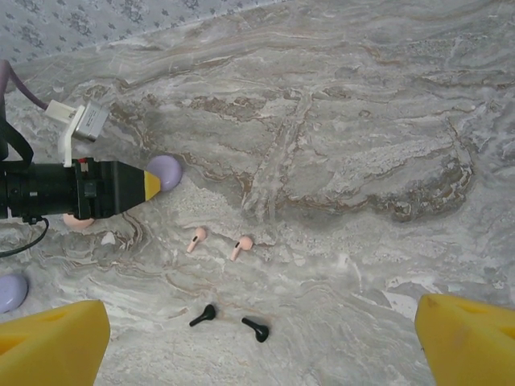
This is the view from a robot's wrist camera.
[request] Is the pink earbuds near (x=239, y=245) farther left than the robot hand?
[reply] Yep.
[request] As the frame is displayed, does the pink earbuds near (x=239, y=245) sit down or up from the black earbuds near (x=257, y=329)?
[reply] up
